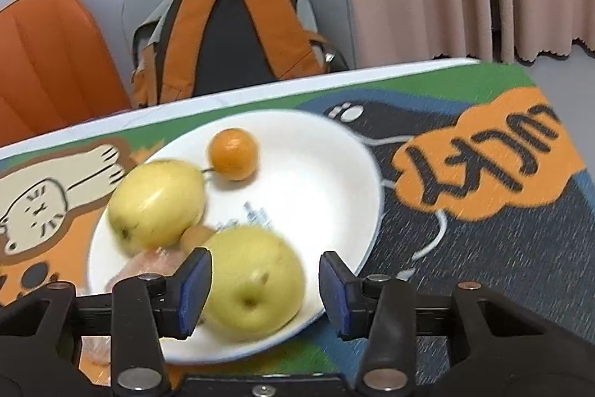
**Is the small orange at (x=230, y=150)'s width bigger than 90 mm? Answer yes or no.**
no

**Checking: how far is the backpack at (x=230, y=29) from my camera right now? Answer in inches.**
26.2 in

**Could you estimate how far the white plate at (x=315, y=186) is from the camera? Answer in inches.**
11.7 in

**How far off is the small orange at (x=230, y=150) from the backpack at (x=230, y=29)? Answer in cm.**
41.3 cm

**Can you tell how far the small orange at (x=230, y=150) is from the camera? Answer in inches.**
12.1 in

